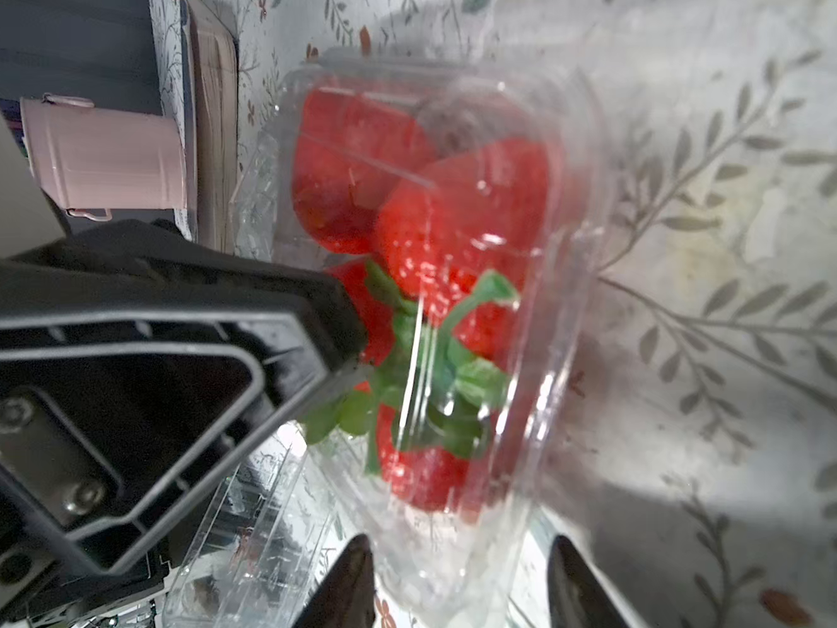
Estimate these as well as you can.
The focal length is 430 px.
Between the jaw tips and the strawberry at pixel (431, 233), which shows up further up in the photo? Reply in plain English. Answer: The strawberry at pixel (431, 233) is further up in the photo.
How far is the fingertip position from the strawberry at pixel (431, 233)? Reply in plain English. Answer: Straight-line range from the fingertips to the strawberry at pixel (431, 233): 6.7 cm.
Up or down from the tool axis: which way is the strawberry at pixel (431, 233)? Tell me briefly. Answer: You'd move up.
